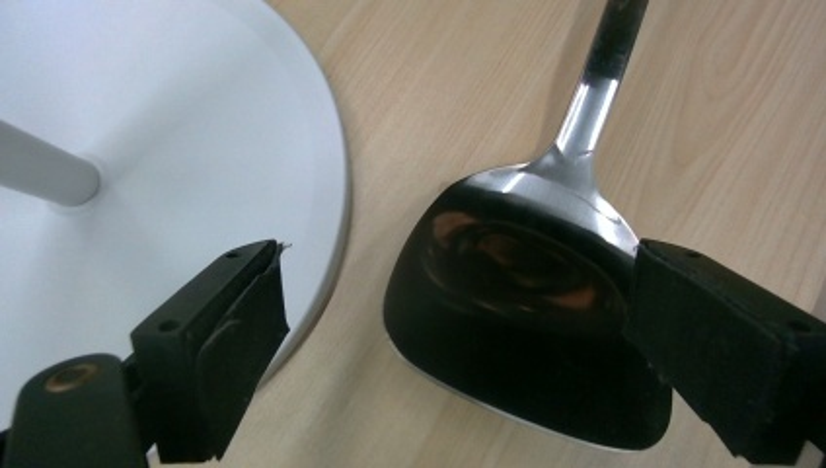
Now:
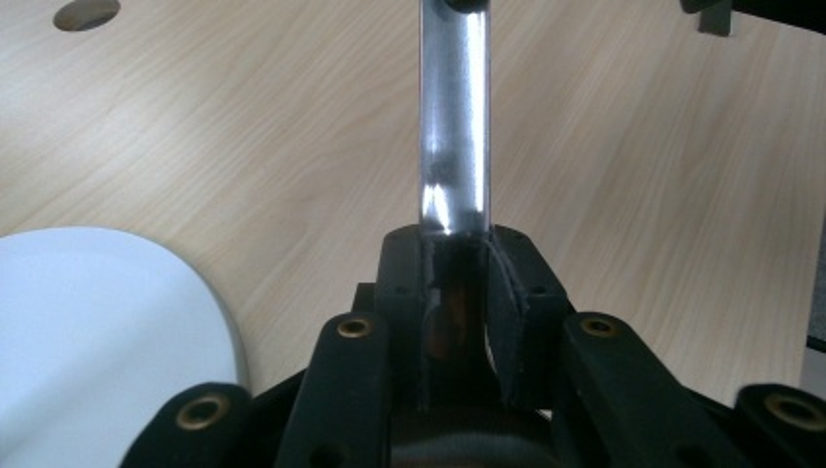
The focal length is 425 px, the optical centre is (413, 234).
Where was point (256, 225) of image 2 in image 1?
out of view
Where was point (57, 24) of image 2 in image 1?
out of view
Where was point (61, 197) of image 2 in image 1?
out of view
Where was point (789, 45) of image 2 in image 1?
out of view
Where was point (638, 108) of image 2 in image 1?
out of view
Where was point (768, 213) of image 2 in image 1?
out of view
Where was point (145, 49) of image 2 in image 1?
out of view
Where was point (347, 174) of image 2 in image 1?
out of view
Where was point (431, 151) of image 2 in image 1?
moved
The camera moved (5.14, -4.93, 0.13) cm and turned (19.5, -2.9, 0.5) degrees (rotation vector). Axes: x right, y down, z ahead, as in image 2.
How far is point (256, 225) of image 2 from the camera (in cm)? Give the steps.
Same point in image 1: out of view, so can't triangulate
Depth ≈ 22.8 cm
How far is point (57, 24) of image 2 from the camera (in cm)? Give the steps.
Same point in image 1: out of view, so can't triangulate
Depth ≈ 32.9 cm
